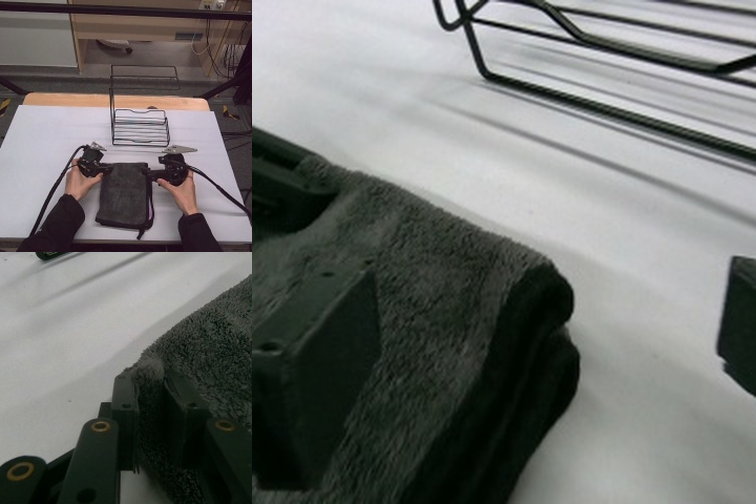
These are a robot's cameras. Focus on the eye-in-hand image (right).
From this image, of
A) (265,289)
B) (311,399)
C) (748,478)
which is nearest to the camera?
(311,399)

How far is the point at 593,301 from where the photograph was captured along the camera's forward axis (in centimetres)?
15.3

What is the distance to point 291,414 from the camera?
0.208ft

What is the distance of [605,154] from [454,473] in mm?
133

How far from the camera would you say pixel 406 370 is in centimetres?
13.2

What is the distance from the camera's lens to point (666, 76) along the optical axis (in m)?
0.206

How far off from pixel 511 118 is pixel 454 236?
8.7 cm

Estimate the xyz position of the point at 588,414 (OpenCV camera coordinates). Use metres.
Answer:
(0.025, 0.048, 0.133)

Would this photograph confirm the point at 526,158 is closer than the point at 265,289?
No

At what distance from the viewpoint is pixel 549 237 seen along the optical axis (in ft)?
0.564

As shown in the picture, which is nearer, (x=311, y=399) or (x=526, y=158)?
(x=311, y=399)

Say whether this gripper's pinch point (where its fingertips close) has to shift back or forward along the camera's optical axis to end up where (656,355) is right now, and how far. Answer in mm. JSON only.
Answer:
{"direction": "forward", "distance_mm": 26}

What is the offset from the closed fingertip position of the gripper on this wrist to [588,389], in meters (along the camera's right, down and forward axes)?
(0.016, 0.033, 0.025)

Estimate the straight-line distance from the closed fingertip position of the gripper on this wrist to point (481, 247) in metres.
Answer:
0.037

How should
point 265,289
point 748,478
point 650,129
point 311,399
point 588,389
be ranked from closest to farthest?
point 311,399 < point 748,478 < point 588,389 < point 265,289 < point 650,129

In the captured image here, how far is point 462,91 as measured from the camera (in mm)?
236

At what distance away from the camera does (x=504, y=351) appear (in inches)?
4.71

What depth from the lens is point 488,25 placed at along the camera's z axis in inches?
10.42

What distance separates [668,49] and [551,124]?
71 mm

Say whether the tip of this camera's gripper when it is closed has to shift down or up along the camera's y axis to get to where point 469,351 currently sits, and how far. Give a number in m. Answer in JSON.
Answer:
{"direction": "down", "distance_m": 0.020}

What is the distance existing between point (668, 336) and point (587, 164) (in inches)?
3.15

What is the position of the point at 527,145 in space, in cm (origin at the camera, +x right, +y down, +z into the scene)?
(1.1, -4.7, 20.2)

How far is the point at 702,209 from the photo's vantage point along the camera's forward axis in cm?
16.4

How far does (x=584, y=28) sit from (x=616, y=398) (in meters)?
0.195

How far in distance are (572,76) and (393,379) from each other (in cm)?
16.5

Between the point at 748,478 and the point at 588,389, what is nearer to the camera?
the point at 748,478

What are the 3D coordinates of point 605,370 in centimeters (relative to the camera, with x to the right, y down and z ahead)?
(3.1, 3.6, 13.9)
